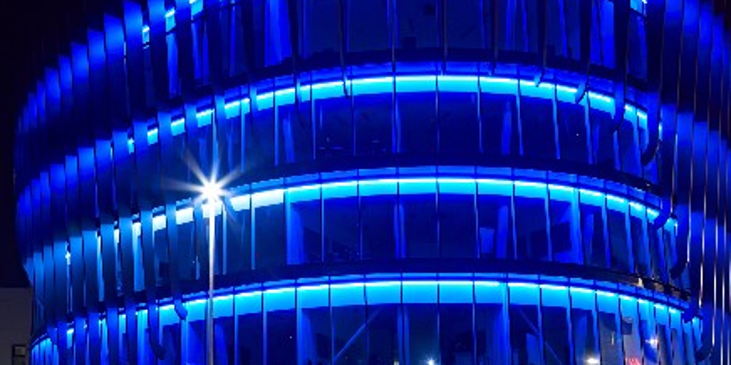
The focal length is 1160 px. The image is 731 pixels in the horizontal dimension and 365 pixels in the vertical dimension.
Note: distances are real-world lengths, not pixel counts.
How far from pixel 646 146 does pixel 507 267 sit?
1002cm

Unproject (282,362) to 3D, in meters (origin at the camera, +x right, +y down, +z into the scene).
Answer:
(-3.43, 7.40, 47.83)

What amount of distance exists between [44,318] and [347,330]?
2220cm

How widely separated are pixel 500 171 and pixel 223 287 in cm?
1272

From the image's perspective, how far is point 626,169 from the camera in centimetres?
5156

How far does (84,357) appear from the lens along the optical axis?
56.3m

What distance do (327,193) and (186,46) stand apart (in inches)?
408

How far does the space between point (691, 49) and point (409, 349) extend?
842 inches

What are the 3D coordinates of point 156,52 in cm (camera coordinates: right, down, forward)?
(-998, -622, 5474)

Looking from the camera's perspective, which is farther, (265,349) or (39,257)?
(39,257)

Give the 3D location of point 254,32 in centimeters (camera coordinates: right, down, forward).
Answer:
(-490, -660, 5054)

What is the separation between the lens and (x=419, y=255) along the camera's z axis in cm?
4786

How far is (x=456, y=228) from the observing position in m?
48.5

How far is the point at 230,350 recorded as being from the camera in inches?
1937

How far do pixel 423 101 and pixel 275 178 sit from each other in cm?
706

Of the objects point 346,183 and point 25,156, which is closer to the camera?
point 346,183

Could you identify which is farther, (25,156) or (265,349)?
(25,156)

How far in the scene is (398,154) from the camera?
47.9 meters

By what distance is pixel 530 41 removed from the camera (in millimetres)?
49756

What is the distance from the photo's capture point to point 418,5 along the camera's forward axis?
4978 cm

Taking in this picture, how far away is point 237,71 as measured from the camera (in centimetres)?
5089
